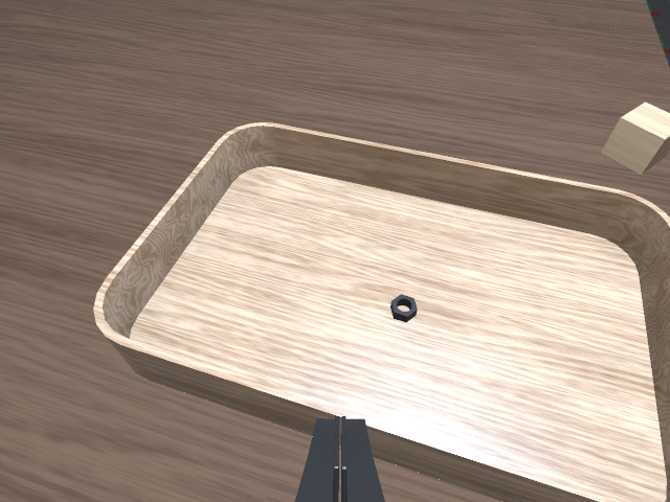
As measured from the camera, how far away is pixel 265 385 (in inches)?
7.27

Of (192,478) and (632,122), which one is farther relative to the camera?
(632,122)

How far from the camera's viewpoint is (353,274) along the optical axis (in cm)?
26.5

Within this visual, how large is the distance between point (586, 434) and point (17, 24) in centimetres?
64.4

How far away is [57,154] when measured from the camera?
0.345 m

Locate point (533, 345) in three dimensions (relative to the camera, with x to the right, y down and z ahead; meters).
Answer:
(0.105, 0.050, 0.235)

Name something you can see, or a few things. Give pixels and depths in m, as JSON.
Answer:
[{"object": "nut", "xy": [405, 302], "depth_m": 0.249}, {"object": "tray", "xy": [483, 342], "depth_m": 0.236}, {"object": "block", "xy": [640, 138], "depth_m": 0.314}]

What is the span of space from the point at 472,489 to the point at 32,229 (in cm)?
30.3

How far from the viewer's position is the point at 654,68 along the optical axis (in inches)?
16.73

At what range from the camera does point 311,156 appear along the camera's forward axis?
31.1cm

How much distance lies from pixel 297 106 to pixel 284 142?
92 millimetres

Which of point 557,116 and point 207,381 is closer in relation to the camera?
point 207,381

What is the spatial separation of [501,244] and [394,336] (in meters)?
0.098

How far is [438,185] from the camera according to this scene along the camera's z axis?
0.968ft

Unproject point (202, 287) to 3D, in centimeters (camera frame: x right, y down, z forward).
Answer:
(-7.8, 2.1, 26.0)

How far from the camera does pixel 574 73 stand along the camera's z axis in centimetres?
41.9

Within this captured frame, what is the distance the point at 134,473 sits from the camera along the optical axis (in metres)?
0.199

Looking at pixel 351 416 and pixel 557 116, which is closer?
pixel 351 416
